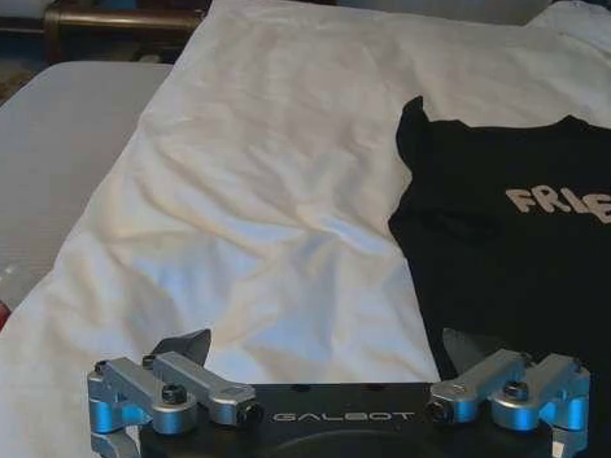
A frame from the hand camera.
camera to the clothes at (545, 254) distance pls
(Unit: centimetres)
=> 55 cm
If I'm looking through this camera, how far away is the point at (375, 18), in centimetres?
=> 147 cm
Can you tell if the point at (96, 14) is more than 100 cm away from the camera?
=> Yes
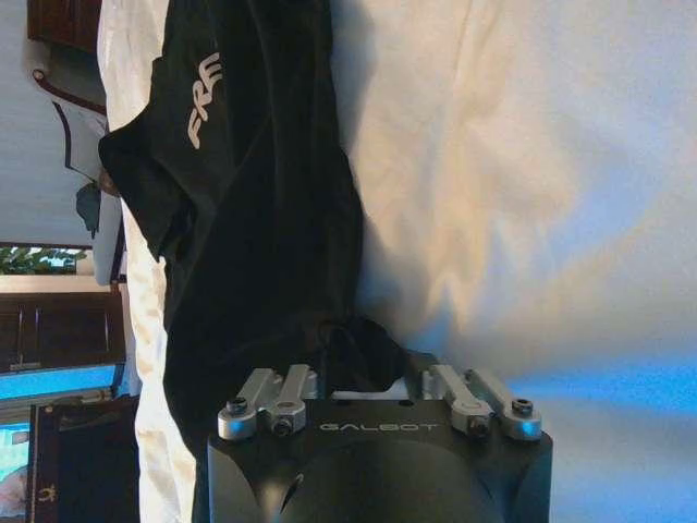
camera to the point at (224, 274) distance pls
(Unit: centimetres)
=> 27 cm
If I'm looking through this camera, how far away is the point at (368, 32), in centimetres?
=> 25 cm
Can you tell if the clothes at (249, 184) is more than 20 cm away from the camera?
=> Yes
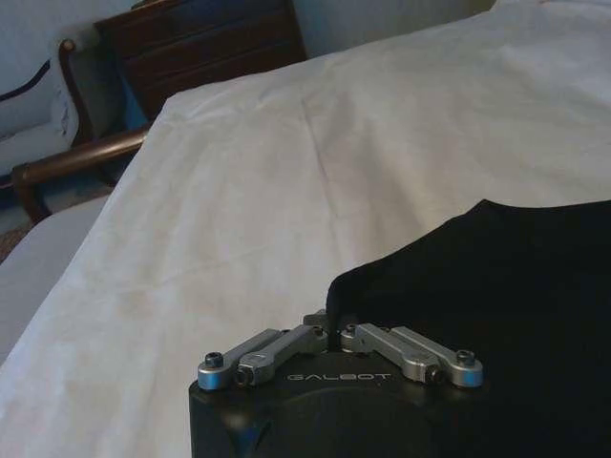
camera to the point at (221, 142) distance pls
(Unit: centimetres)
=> 71 cm
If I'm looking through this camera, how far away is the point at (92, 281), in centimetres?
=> 48 cm
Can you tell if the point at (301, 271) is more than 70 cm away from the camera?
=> No
